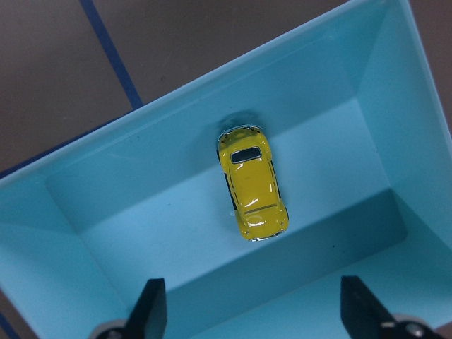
1. How far must the end effector travel sideways and vertically to aim directly at the teal bin near (124, 207)? Use inches. Digits only. Use signs: + is right and up.
-4.4, 0.1
2. Quick one: in the hand's frame, is the yellow beetle car near (244, 148) up or down from the tool line, and how far? Use inches. Digits only. Count up as positive.
2.4
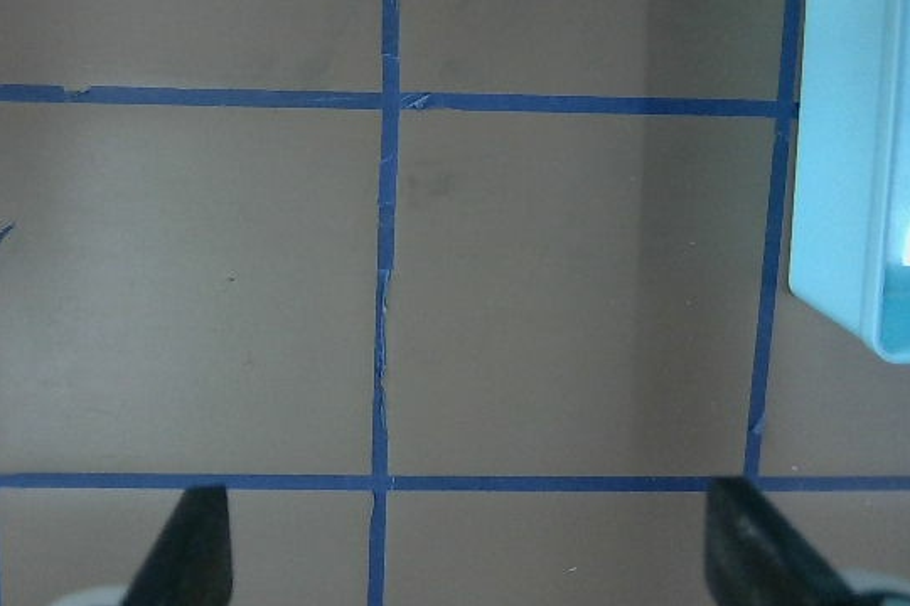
3. How far must the end effector travel sideways and vertically to aim directly at the teal bin near (867, 172)? Use inches. Digits only. Use signs: + is right and up.
8.9, 2.1
